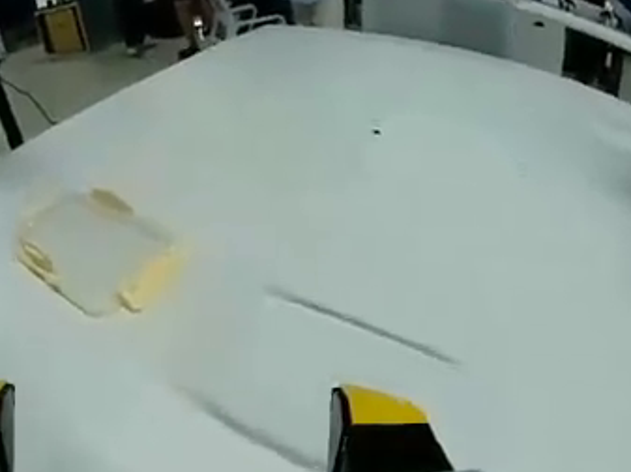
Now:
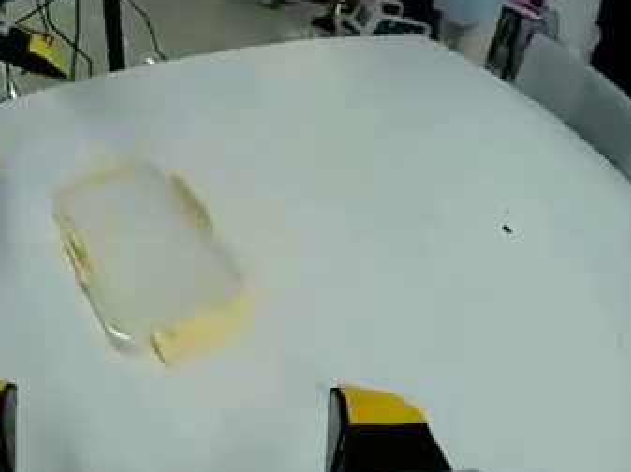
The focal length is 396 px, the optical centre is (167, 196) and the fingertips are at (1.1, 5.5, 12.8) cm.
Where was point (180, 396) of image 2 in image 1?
[154, 327]
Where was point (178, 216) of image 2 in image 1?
[106, 217]
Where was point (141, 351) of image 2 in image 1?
[112, 311]
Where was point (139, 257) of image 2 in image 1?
[89, 253]
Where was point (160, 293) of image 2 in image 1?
[113, 269]
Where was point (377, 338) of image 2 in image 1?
[293, 243]
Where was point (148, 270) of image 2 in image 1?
[99, 258]
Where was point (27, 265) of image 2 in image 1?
[4, 295]
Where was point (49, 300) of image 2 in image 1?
[30, 309]
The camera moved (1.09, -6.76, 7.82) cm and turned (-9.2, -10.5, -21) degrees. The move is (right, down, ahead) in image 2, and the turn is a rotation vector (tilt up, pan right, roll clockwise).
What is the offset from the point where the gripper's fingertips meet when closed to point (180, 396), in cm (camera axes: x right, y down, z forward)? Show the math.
In image 1: (154, 327)
Lens distortion: too large to triangulate
Depth by eye ≈ 21.6 cm
Right of the camera ≈ 0.8 cm
Down from the camera ≈ 12.0 cm
From the fingertips = (right, down, depth) - fingertips = (0.8, 12.0, 21.6) - (1.1, 5.5, 12.8) = (-0.3, 6.5, 8.8) cm
If I closed now, would that point be between the fingertips? no
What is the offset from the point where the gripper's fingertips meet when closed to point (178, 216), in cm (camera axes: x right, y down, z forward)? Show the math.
In image 1: (106, 217)
Lens distortion: small
With the camera's turn undone = (106, 217) rotated by (9.2, 10.5, 21) degrees = (186, 145)
Parallax in y = 145 - 216 = -71 px
Pixels from centre = 145 - 196 = -51 px
Depth = (focal length * move down - pixels from centre * move ahead) / parallax = (396 * (-6.76) - (-51) * 7.82) / (-71) = (-2676.96 - (-398.82)) / (-71) = -2278.14 / (-71) = 32.1 cm
Right of the camera = (x - centre x) * depth / focal length = (178 - 167) * 32.1 / 396 = 0.9 cm
Down from the camera = (y - centre y) * depth / focal length = (216 - 196) * 32.1 / 396 = 1.6 cm
From the fingertips = (right, down, depth) - fingertips = (0.9, 1.6, 32.1) - (1.1, 5.5, 12.8) = (-0.2, -3.9, 19.3) cm
If I closed now, would that point be between the fingertips? no
